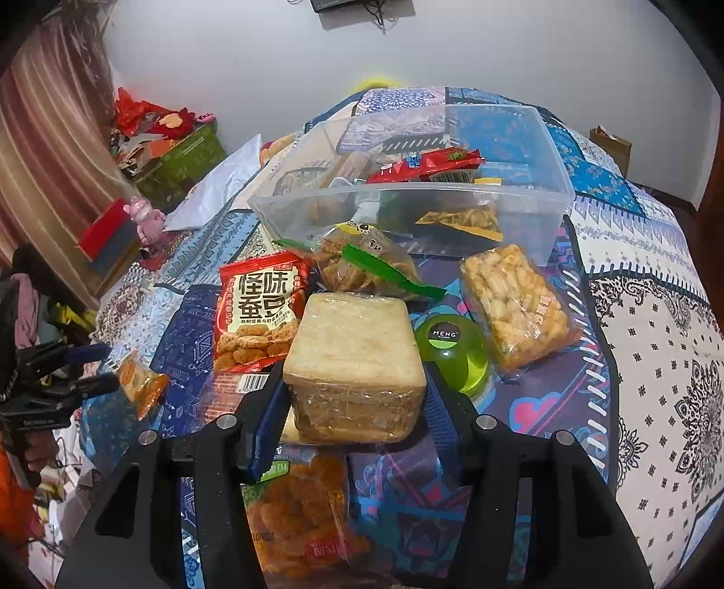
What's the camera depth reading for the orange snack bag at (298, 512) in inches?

4.0

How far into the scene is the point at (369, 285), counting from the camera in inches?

6.9

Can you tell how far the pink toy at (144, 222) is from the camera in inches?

30.7

